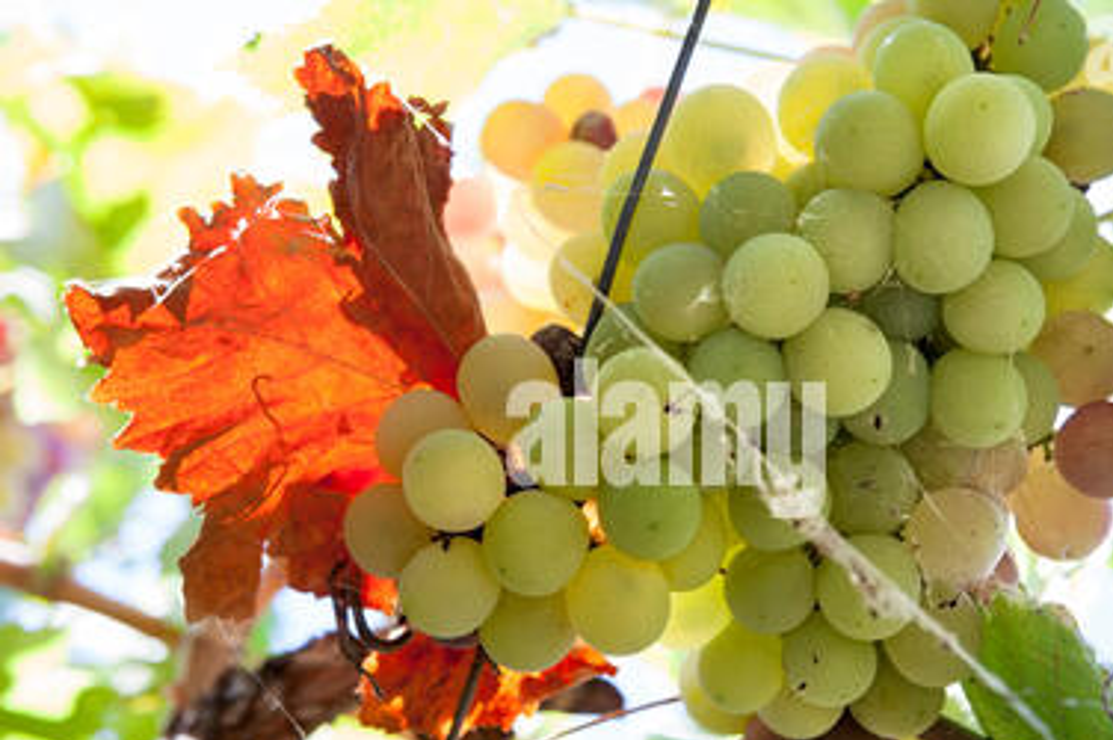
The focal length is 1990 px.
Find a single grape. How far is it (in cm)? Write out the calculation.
Pixel: (871, 143)
Opposite edges: (824, 113), (919, 176)
Size in pixels = √((919 − 824)² + (176 − 113)²) = 114 px
Real size ≈ 1.7 cm
Distance from the camera = focal length × real size / size in pixels = 1990 × 1.7 / 114 = 29.7 cm
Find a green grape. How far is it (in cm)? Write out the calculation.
Pixel: (978, 128)
Opposite edges: (939, 170), (1019, 90)
Size in pixels = √((1019 − 939)² + (170 − 90)²) = 113 px
Real size ≈ 1.6 cm
Distance from the camera = focal length × real size / size in pixels = 1990 × 1.6 / 113 = 28.2 cm
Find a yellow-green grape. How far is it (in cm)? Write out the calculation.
Pixel: (717, 137)
Opposite edges: (661, 155), (771, 119)
Size in pixels = √((771 − 661)² + (155 − 119)²) = 116 px
Real size ≈ 1.8 cm
Distance from the camera = focal length × real size / size in pixels = 1990 × 1.8 / 116 = 30.9 cm
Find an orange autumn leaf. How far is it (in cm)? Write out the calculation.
Pixel: (442, 682)
Opposite edges: (362, 697), (614, 670)
Size in pixels = √((614 − 362)² + (697 − 670)²) = 253 px
Real size ≈ 4.2 cm
Distance from the camera = focal length × real size / size in pixels = 1990 × 4.2 / 253 = 33.0 cm
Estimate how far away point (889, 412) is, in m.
0.301
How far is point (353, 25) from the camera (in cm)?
34.6
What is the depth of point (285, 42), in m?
0.347
